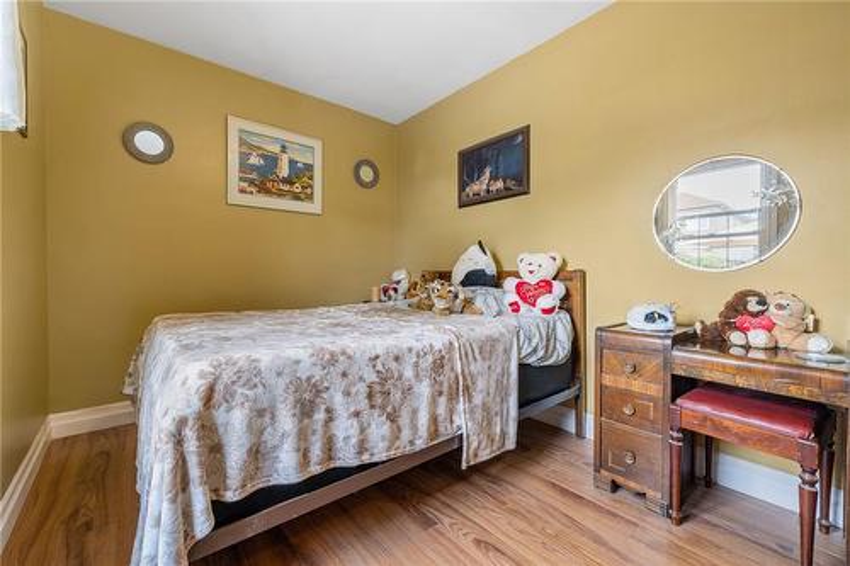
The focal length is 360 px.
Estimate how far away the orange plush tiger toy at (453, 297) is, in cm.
228.7
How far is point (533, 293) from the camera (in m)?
2.238
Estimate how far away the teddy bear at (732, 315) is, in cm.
154.6
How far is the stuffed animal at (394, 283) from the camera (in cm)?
305.5
